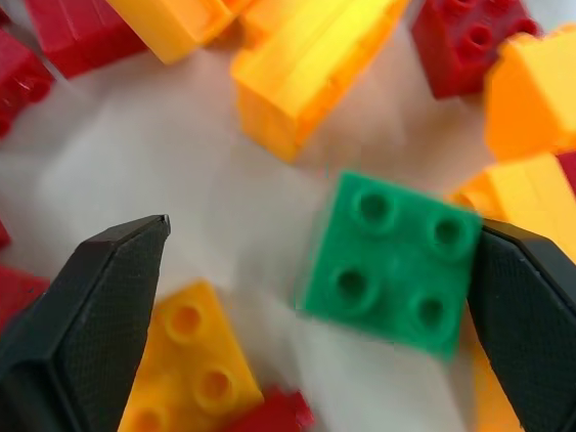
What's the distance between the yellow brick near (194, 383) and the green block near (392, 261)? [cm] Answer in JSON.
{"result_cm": 5.4}
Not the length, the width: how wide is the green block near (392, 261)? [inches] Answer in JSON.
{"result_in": 1.3}
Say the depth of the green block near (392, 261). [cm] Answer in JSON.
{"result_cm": 8.5}
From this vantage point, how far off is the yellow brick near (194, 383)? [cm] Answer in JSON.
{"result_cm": 9.4}
